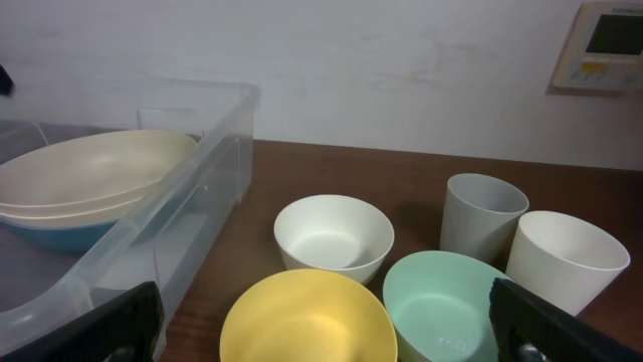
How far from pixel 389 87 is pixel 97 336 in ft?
1.821

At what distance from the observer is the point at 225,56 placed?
0.564m

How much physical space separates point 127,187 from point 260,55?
0.301 metres

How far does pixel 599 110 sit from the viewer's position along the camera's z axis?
1.783 ft

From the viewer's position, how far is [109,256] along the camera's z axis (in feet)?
0.529

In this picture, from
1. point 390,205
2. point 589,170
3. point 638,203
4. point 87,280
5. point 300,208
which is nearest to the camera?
point 87,280

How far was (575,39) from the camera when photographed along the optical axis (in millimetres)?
492

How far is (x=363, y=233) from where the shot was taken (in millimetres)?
367

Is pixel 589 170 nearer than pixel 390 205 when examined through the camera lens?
No

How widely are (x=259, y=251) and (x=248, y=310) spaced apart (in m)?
0.115

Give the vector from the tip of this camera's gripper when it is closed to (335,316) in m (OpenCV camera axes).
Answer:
(0.014, 0.081, 0.181)

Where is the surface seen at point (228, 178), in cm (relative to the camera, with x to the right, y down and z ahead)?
(-10.0, -0.1, 36.1)

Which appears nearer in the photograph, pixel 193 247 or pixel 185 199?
pixel 185 199

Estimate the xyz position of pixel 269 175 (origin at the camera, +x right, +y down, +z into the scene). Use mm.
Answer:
(-76, -7, 509)

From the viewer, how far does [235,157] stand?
0.372 metres

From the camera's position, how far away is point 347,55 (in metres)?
0.543

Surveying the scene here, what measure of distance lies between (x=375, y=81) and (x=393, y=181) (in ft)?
0.584

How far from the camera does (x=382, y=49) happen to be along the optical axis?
534mm

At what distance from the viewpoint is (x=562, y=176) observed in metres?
0.557

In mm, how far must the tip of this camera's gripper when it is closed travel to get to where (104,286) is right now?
134

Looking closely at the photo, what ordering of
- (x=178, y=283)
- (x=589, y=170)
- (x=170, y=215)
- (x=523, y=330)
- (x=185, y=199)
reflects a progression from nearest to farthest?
(x=523, y=330) → (x=170, y=215) → (x=185, y=199) → (x=178, y=283) → (x=589, y=170)

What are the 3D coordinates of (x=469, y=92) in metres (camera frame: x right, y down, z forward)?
(0.257, -0.149, 0.551)

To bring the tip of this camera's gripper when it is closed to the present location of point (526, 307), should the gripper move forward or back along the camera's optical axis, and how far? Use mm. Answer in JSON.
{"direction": "back", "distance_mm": 17}

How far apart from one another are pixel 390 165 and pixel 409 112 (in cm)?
10.4

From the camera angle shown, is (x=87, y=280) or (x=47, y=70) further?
(x=47, y=70)

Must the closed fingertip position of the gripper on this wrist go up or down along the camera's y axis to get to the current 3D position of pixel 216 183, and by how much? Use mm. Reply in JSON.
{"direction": "up", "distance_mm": 31}

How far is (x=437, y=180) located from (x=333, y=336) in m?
0.336
